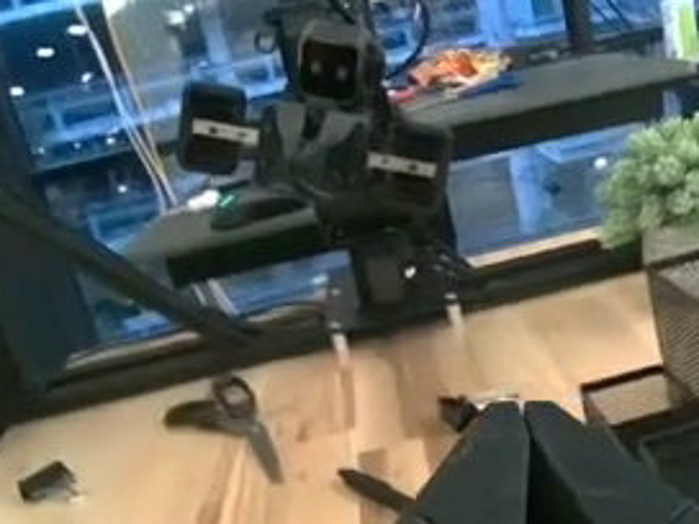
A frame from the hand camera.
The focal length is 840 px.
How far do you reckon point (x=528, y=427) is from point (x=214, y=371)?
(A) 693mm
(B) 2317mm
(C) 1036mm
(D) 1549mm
(A) 693mm
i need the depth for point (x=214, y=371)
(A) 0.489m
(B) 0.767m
(B) 0.767m
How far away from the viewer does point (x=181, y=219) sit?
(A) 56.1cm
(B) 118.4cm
(B) 118.4cm
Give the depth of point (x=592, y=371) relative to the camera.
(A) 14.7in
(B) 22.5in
(B) 22.5in
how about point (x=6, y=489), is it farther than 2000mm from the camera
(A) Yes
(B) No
(B) No
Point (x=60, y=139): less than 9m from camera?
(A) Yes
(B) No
(A) Yes
